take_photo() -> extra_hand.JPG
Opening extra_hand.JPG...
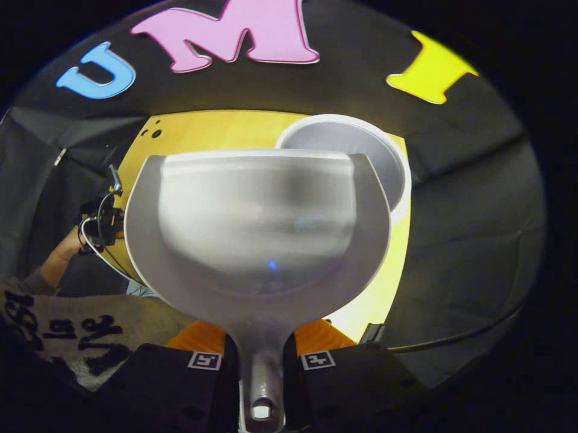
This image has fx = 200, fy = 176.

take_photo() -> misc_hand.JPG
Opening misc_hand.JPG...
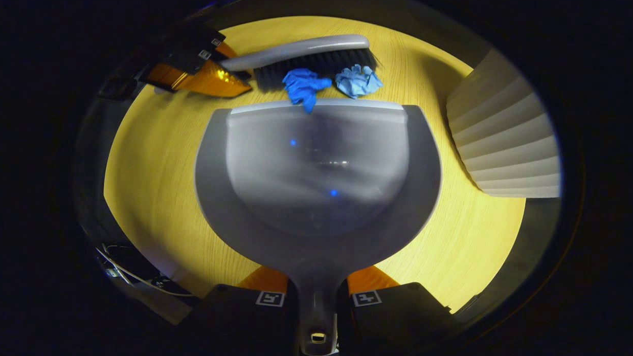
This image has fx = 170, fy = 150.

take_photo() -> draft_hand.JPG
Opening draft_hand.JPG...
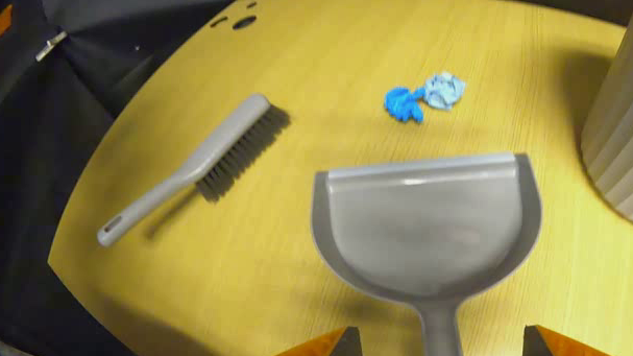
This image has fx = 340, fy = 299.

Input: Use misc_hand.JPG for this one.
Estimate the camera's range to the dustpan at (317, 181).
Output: 14.3 cm.
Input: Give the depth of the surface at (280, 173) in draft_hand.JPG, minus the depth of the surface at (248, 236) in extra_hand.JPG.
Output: 21.6 cm.
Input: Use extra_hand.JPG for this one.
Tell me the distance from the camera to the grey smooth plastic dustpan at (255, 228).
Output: 15.4 cm.
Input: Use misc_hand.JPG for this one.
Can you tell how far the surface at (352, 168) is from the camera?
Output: 14.4 cm.
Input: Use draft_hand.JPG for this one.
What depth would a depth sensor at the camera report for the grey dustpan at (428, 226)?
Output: 27.8 cm.
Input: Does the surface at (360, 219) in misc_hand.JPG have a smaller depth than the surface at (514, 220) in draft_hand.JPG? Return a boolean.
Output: True
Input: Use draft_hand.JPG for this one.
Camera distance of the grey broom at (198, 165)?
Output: 34.6 cm.
